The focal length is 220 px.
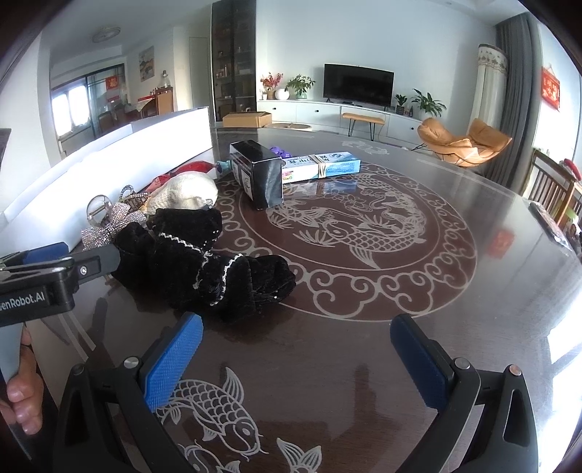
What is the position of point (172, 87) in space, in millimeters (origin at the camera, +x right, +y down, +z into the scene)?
(-2517, -3265, 3095)

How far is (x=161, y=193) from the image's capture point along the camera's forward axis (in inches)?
8.87

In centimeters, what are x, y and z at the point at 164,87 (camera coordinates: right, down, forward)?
(-276.6, -337.5, 309.1)

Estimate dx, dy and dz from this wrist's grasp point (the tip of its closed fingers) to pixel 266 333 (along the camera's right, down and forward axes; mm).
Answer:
(-22, 24, 19)

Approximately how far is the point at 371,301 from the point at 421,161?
0.446 m

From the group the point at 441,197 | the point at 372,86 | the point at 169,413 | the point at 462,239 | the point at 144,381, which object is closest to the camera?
the point at 144,381

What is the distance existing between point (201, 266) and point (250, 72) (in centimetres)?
392.6

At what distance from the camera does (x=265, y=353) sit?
13.7cm

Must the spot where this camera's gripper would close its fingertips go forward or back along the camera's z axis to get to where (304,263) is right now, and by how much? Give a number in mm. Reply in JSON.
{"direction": "forward", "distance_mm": 69}

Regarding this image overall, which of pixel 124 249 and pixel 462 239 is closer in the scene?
pixel 124 249

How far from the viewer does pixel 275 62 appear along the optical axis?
2535 mm

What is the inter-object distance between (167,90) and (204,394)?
16.703 feet

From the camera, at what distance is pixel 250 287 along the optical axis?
131 millimetres

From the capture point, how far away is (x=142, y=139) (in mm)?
258

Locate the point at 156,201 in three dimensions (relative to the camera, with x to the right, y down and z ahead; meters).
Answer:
(-0.166, -0.055, 0.222)

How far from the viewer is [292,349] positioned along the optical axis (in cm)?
14.0

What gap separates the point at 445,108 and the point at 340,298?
3.295 m

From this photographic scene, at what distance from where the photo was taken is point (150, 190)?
26.5cm

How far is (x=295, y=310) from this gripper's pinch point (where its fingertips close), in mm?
35

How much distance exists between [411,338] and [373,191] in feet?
0.868

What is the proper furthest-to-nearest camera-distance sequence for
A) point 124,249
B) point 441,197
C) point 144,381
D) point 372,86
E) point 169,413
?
point 372,86
point 441,197
point 124,249
point 169,413
point 144,381

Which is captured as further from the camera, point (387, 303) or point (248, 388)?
point (387, 303)

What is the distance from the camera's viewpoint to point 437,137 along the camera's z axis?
5.157ft

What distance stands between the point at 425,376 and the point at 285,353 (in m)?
0.094

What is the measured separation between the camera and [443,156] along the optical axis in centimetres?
151.6

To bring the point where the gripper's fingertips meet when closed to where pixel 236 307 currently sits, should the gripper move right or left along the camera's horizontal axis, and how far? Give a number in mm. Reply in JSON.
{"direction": "left", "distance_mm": 38}

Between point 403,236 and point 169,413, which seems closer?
point 169,413
